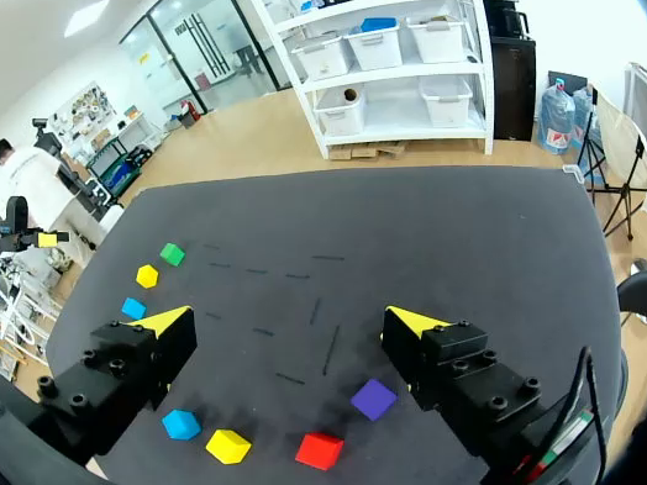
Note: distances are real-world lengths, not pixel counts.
The spot at pixel <245, 130> lies at a distance from the spot at pixel <188, 114> of about 1.6 m.
From where the picture was taken, the spot at pixel <162, 158> is about 3.0 m away.
The distance from the camera to the spot at pixel <188, 114> is 3.2 m.
Depth-wise, of the spot at pixel <245, 130> and the spot at pixel <242, 90>, the nearer is the spot at pixel <245, 130>.
The distance of the spot at pixel <235, 149> from the spot at pixel <252, 428> is about 2.5 m.
